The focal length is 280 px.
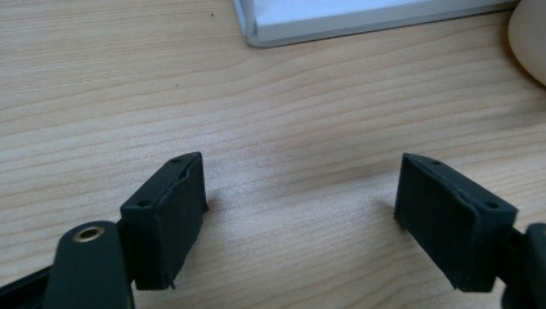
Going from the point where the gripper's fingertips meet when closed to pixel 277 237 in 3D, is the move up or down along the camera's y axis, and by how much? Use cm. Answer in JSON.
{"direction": "down", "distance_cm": 2.2}

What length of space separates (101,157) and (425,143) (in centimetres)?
13.8

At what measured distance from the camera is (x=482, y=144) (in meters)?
0.119

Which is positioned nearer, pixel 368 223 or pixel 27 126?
pixel 368 223

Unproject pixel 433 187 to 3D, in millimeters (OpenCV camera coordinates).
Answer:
(44, 9, 76)

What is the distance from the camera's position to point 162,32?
0.505 feet

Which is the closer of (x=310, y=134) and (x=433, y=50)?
(x=310, y=134)

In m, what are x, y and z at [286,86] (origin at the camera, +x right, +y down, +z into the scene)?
(0.006, -0.033, 0.135)

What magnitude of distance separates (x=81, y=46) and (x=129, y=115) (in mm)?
59

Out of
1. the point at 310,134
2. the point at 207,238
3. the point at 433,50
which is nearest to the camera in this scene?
the point at 207,238

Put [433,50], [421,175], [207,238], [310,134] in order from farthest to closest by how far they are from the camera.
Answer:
[433,50]
[310,134]
[207,238]
[421,175]

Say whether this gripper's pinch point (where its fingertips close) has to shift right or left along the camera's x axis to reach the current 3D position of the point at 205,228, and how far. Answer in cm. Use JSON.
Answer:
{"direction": "left", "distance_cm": 3.4}

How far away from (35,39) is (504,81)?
24.5cm

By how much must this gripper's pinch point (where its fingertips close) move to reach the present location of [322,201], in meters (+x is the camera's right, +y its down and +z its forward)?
(0.009, 0.010, -0.006)

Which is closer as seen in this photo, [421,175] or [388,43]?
[421,175]

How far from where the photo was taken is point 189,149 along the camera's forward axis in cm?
11.8

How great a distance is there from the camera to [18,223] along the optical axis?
0.103 m

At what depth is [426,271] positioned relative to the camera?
0.313 ft

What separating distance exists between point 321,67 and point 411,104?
0.153 ft

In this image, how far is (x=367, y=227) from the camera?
0.103m

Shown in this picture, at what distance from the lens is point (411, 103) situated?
130 mm

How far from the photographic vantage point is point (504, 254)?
0.063 meters

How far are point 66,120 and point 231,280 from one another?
103mm

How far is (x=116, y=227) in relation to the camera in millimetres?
62

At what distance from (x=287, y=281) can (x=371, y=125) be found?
2.92 inches

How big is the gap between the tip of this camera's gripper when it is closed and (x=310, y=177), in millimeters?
6

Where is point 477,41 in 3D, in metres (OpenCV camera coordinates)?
(0.111, -0.061, 0.151)
